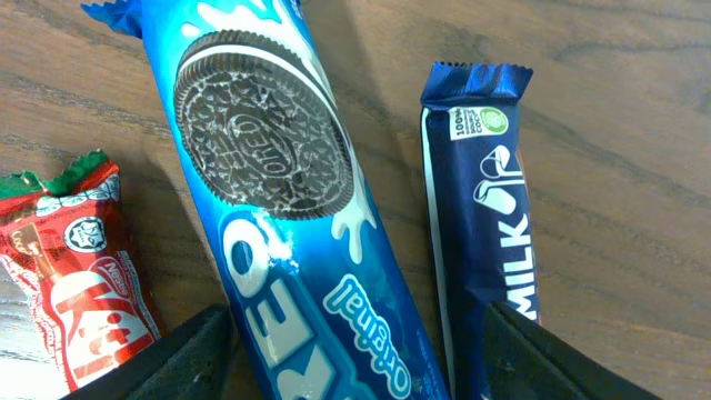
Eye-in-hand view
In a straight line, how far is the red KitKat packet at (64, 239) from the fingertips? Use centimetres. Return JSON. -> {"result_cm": 7.5}
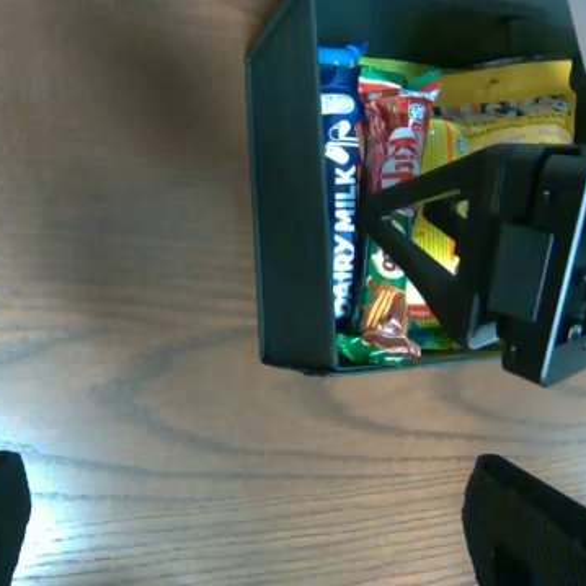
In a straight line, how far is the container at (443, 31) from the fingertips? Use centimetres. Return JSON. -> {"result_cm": 28.4}
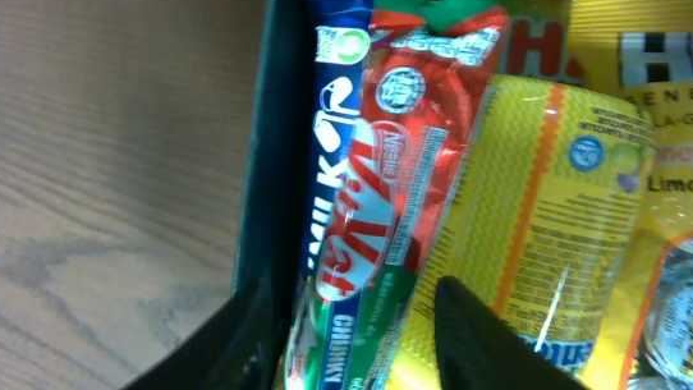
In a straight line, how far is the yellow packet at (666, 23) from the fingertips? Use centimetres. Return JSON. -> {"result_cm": 11.6}
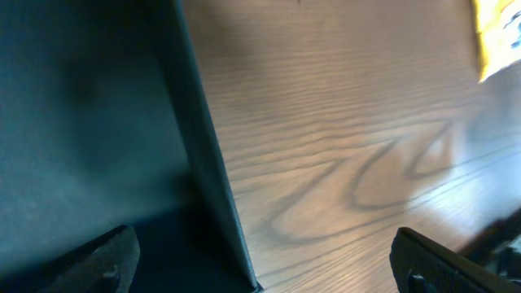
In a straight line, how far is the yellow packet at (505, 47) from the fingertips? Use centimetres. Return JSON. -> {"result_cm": 41.6}
